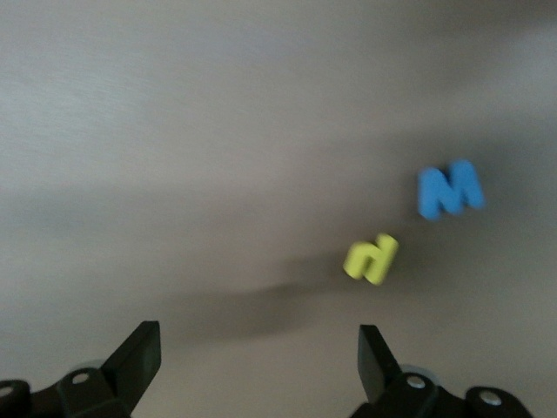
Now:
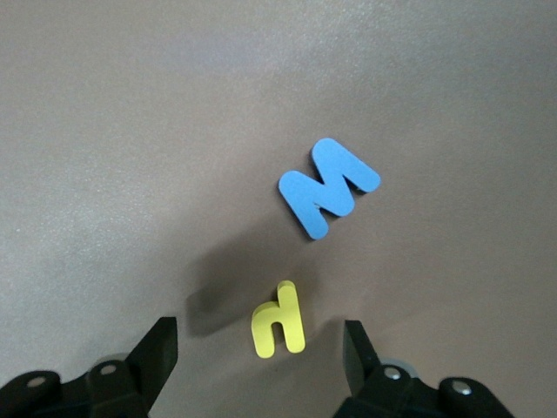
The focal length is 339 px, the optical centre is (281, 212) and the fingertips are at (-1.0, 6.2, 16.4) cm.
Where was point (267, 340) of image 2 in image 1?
[358, 266]
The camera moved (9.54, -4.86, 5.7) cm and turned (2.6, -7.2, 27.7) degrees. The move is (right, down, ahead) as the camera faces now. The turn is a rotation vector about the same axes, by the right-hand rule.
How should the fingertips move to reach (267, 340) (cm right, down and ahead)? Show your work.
Same point in image 1: (358, 266)
Lens distortion: small
Corrected for the turn = (358, 266) rotated by (-2.6, 7.2, -27.7) degrees = (424, 229)
Disparity in x = 424 - 267 = 157 px
Pixels from centre = 424 - 281 = 143 px
Depth = (focal length * move right - pixels from centre * move ahead) / disparity = (339 * 9.54 - 143 * 5.7) / 157 = (3234.06 - 815.1) / 157 = 2418.96 / 157 = 15.4 cm
Right of the camera = (x - centre x) * depth / focal length = (267 - 281) * 15.4 / 339 = -0.6 cm
Down from the camera = (y - centre y) * depth / focal length = (340 - 212) * 15.4 / 339 = 5.8 cm
Offset = (right, down, depth) - fingertips = (-0.6, 5.8, 15.4) - (-1.0, 6.2, 16.4) = (0.4, -0.4, -1.0) cm
Would closing now pinch that exact spot? yes
